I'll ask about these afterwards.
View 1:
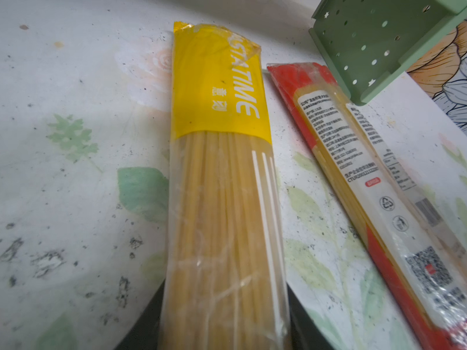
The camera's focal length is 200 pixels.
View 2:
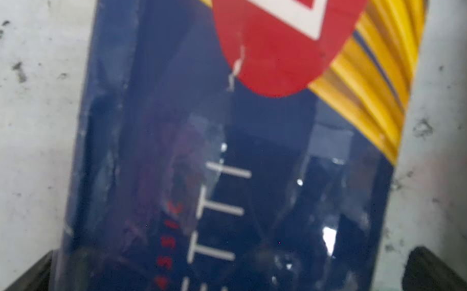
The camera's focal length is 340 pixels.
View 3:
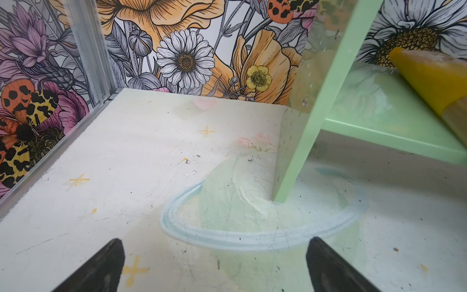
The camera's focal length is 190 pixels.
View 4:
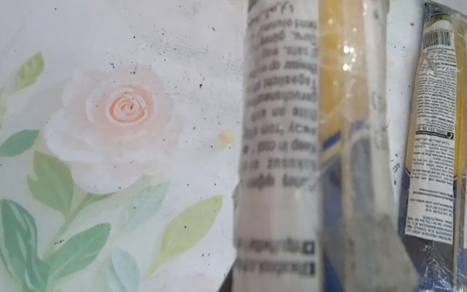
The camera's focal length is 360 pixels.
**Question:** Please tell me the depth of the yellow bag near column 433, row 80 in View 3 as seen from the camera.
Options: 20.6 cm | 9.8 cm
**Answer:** 20.6 cm

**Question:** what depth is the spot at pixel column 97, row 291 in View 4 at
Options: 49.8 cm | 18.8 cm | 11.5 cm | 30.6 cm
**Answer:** 30.6 cm

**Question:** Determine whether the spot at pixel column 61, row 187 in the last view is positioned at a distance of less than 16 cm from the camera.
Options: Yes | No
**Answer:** No

